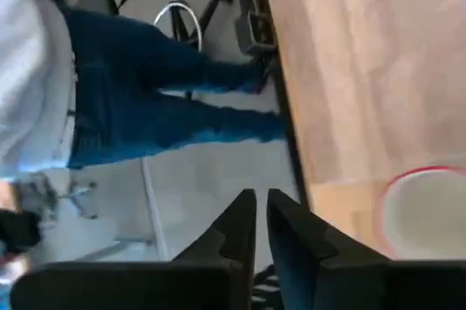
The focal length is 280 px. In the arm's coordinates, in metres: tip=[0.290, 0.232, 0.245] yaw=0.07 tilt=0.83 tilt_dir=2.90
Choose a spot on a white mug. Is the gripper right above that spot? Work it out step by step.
White mug: pixel (442, 210)
Spot straight below the gripper: (423, 152)
Gap right in the image ≈ 0.020 m
Gap up in the image ≈ -0.057 m
Image right, in the arm's axes = (cos(yaw), sin(yaw)) = (cos(0.07), sin(0.07)) = (0.998, 0.070)
Image up, in the arm's axes = (-sin(yaw), cos(yaw)) = (-0.070, 0.998)
Move = gap right × image right + gap up × image up = 0.020 × (0.998, 0.070) + (-0.057) × (-0.070, 0.998) = (0.024, -0.055) m
New position = tip + move = (0.290, 0.232) + (0.024, -0.055) = (0.314, 0.177) m
Length of the move = √(0.024² + (-0.055)²) = 0.060 m
Lined up (within 0.02 m)? 0.060 ≥ 0.02, so no
